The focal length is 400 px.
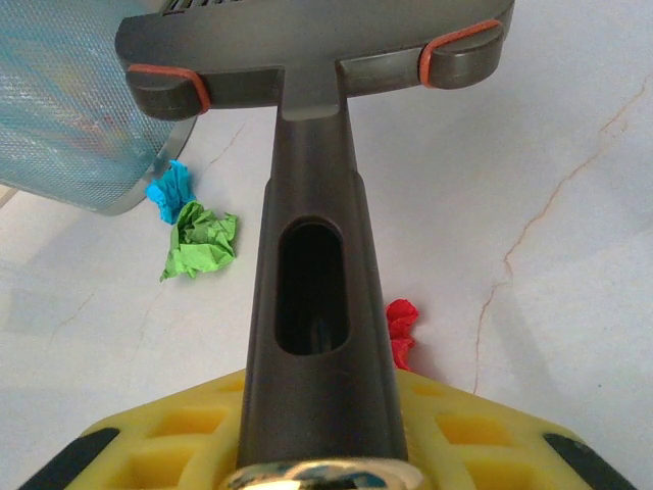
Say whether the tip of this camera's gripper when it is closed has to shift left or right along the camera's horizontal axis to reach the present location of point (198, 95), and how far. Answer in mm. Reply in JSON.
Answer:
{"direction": "left", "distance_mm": 41}

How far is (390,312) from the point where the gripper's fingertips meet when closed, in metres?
0.110

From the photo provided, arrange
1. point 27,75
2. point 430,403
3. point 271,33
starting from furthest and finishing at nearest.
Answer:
point 27,75
point 271,33
point 430,403

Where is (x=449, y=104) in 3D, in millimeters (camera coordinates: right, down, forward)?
(73, -82, 234)

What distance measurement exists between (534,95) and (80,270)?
1.465ft

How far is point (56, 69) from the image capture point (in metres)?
0.286

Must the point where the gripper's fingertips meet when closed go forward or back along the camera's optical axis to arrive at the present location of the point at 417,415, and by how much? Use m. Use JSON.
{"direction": "back", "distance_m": 0.024}

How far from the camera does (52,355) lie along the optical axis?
0.406 m

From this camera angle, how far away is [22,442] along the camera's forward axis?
1.267ft

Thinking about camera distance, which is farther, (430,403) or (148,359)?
(148,359)

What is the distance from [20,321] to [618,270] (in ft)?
1.911

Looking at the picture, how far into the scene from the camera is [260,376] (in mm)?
60

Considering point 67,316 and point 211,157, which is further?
point 67,316

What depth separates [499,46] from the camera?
0.119 metres

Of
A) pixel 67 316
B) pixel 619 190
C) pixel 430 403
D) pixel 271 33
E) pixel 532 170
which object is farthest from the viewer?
pixel 67 316

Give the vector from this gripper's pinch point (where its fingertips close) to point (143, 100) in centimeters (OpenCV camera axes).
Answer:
(-5.9, -8.0, 3.3)

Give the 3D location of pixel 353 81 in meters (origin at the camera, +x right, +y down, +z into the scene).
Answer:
(0.009, -0.051, 0.124)

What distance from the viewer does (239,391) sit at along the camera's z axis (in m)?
0.079

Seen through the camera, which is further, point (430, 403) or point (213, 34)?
point (213, 34)

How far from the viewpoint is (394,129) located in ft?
0.824

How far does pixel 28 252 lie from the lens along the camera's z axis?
20.82 inches

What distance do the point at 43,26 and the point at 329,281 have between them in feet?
1.045

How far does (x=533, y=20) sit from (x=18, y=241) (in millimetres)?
657

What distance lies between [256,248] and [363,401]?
23.9 cm

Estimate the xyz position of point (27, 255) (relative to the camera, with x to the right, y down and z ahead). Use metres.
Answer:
(-0.395, 0.014, 0.527)

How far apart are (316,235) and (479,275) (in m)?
0.143

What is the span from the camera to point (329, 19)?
0.129 metres
